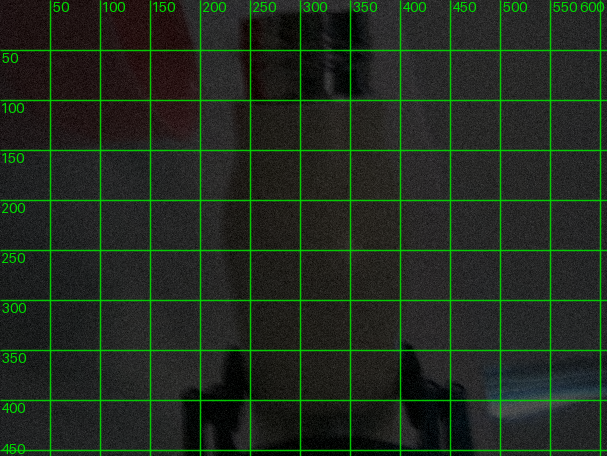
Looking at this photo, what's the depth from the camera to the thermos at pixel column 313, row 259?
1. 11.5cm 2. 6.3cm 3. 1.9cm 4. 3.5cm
1

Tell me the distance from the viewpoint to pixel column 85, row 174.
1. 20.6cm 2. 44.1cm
1

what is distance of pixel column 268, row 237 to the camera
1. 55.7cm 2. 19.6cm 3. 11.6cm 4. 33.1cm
3

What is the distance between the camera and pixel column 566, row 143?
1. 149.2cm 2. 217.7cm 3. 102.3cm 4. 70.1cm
4

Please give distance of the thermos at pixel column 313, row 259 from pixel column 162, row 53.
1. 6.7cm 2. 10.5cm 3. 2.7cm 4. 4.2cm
2

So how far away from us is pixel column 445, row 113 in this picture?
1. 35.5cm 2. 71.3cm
2

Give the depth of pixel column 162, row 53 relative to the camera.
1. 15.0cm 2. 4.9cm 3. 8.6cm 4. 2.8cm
1

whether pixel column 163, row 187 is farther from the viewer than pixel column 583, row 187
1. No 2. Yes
1

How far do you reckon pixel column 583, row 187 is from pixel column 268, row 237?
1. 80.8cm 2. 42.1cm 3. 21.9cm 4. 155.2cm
1

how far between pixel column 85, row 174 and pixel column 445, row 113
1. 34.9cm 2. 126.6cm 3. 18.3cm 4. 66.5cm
4

